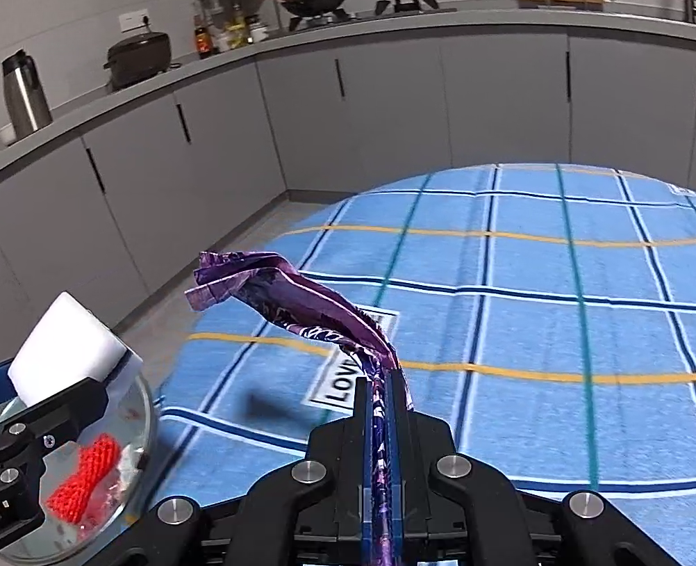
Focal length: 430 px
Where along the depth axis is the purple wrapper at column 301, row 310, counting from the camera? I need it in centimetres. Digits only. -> 16.9
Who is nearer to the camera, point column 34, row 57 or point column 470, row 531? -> point column 470, row 531
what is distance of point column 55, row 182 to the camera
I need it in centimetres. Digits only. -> 104.0
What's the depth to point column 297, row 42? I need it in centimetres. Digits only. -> 146.8
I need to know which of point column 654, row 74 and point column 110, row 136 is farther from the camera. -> point column 110, row 136
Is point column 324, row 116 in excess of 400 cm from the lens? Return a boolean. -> False
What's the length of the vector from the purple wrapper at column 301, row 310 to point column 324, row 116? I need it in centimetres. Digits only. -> 162.2
